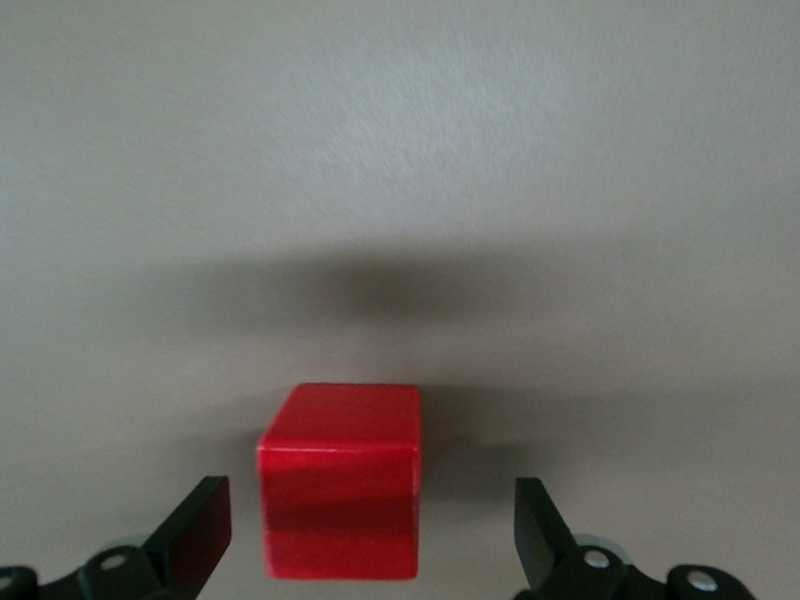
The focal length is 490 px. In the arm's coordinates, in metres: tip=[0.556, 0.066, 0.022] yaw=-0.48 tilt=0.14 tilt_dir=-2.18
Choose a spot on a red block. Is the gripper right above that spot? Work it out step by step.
Red block: pixel (339, 496)
Where the gripper would land: (373, 488)
Error right in the picture ~ -0.008 m
Error up in the picture ~ 0.008 m
Picture right, in the arm's axes = (cos(yaw), sin(yaw)) = (cos(-0.48), sin(-0.48)) = (0.887, -0.462)
Picture up, in the arm's axes = (-sin(yaw), cos(yaw)) = (0.462, 0.887)
Move = error right * picture right + error up * picture up = -0.008 * (0.887, -0.462) + 0.008 * (0.462, 0.887) = (-0.003, 0.011) m
New position = tip + move = (0.556, 0.066) + (-0.003, 0.011) = (0.553, 0.077) m
Length of the move = sqrt((-0.003)**2 + 0.011**2) = 0.011 m
Lined up (within 0.02 m)? 0.011 < 0.02, so yes
